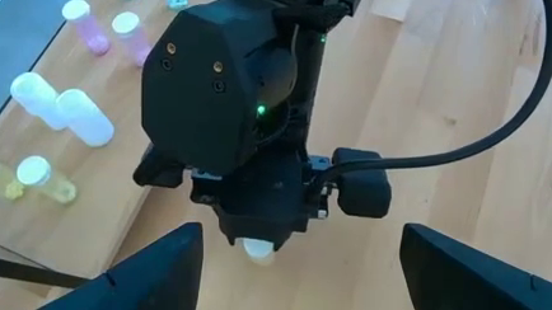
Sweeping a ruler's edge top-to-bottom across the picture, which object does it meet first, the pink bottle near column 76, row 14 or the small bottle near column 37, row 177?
The pink bottle
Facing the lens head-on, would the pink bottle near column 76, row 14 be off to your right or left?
Right
